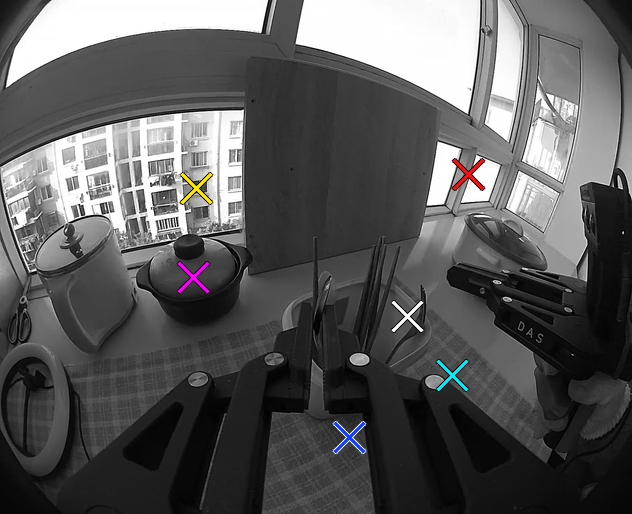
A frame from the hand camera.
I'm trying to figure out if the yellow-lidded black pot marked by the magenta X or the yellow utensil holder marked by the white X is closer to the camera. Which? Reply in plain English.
The yellow utensil holder is nearer.
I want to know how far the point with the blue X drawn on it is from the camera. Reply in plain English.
Close to 23.6 cm.
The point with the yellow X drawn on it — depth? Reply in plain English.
Approximately 46.9 cm.
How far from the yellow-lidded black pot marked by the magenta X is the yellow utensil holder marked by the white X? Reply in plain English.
Somewhere around 29.0 cm.
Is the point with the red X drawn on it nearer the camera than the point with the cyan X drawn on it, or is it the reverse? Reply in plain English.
It's the point with the cyan X drawn on it.
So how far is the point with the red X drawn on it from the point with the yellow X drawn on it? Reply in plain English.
Around 105.7 cm.
